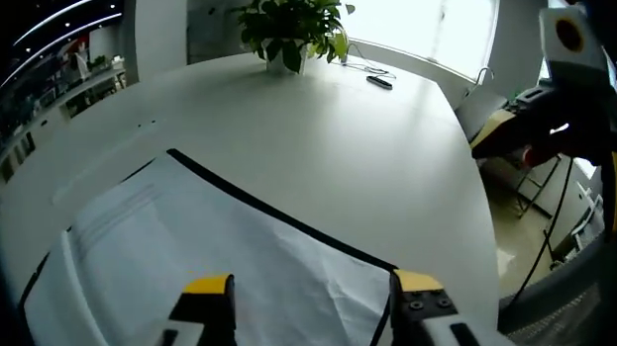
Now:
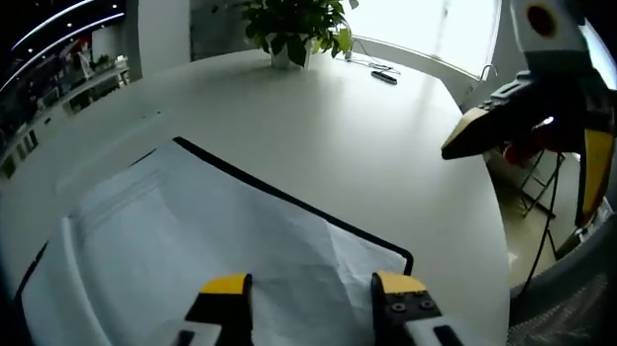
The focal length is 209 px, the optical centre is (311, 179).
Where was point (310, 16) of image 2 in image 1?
[306, 22]
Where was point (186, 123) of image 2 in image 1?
[180, 133]
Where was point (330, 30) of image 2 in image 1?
[326, 35]
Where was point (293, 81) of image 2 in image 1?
[287, 87]
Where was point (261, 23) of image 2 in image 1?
[257, 28]
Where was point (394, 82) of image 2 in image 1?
[389, 87]
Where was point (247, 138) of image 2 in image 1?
[240, 151]
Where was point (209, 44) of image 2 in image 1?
[205, 46]
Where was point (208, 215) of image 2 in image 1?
[202, 231]
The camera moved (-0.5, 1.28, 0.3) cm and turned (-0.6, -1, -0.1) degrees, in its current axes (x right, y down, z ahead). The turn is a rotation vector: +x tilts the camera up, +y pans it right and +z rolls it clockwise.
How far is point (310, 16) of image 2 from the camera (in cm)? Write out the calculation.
Match in image 1: (306, 22)
Lens distortion: too large to triangulate
Estimated depth: about 42.3 cm
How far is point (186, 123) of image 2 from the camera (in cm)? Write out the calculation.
Match in image 1: (180, 133)
Lens distortion: too large to triangulate
Estimated depth: about 28.4 cm
